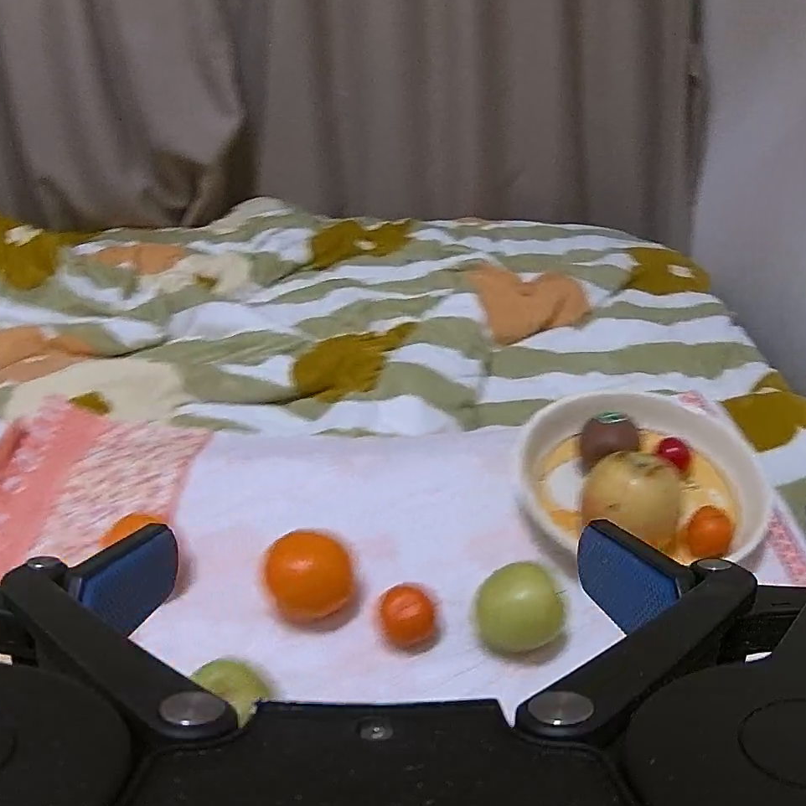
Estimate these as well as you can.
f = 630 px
Edge to edge, the small orange at (308,568) spans 53 mm.
